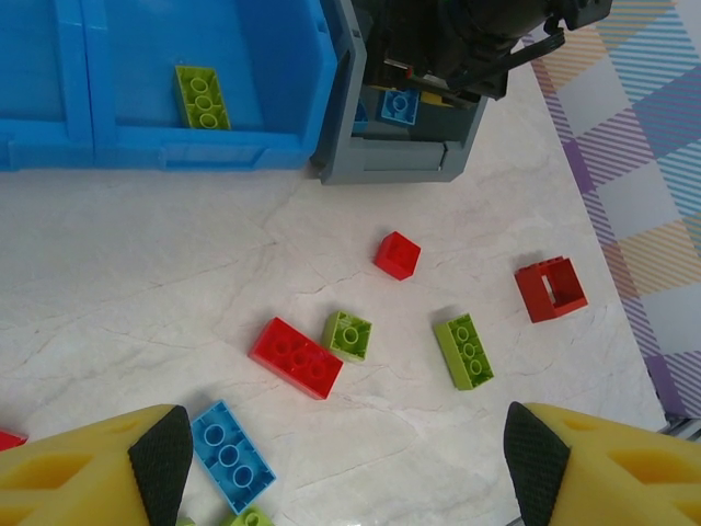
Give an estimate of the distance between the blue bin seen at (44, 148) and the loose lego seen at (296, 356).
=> Around 21 cm.
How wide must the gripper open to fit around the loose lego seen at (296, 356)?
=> Around 3 cm.
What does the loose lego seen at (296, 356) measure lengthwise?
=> Around 7 cm.
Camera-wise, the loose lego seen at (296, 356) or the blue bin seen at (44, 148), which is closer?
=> The blue bin.
